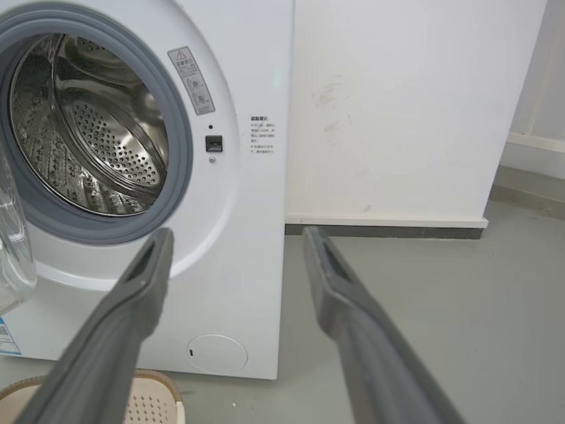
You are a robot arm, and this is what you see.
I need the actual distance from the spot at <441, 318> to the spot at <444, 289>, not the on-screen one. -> approximately 12.5 centimetres
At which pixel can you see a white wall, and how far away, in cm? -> <409, 81>, 95.9 centimetres
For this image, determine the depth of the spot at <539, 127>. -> approximately 137.2 centimetres
